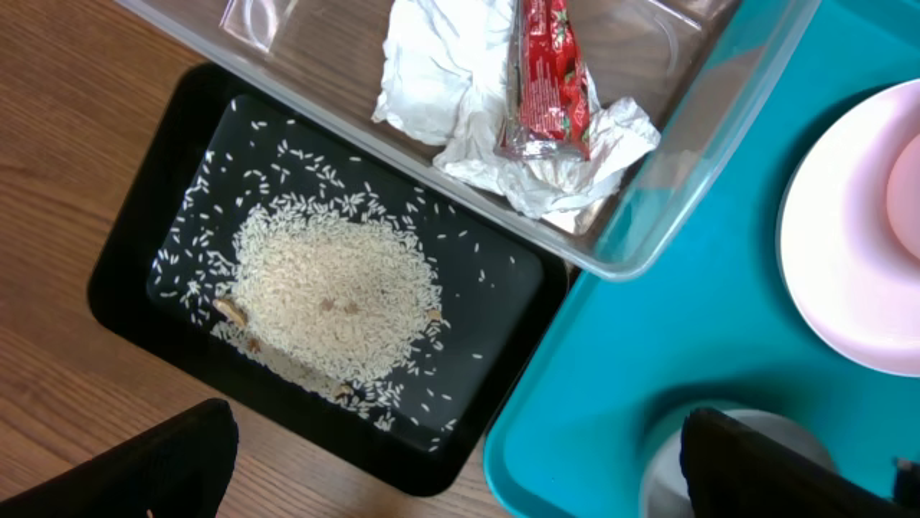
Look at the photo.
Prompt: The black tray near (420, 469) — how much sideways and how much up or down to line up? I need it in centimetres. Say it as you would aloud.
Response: three centimetres to the left; twenty-one centimetres down

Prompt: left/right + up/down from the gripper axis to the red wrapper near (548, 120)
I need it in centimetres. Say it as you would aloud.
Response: five centimetres to the right; three centimetres up

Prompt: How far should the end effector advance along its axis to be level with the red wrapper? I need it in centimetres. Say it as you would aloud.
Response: nineteen centimetres

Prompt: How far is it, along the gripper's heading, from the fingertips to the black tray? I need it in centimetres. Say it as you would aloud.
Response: sixteen centimetres

